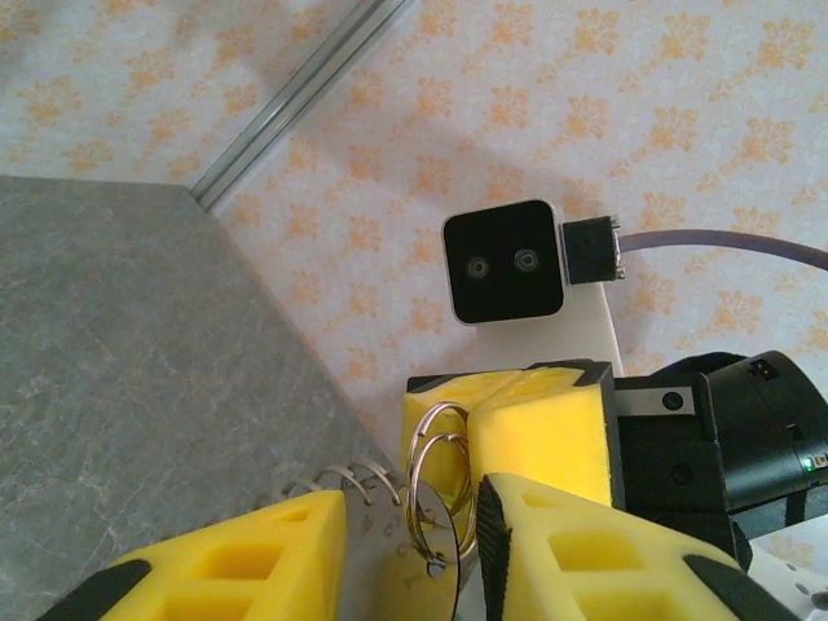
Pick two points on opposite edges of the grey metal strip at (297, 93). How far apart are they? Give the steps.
True span: about 4.0 cm
Edges: (287, 83), (310, 105)
Span in pixels = sqrt((310 - 287)^2 + (105 - 83)^2) = 32 px
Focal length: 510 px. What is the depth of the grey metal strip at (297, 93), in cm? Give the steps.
Depth = focal length * true span / span in pixels = 510 * 4.0 / 32 = 63.8 cm
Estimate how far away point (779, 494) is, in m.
0.208
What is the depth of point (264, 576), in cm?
7.0
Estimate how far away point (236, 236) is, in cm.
76.8
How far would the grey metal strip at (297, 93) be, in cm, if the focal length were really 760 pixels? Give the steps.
Depth = focal length * true span / span in pixels = 760 * 4.0 / 32 = 95.0 cm
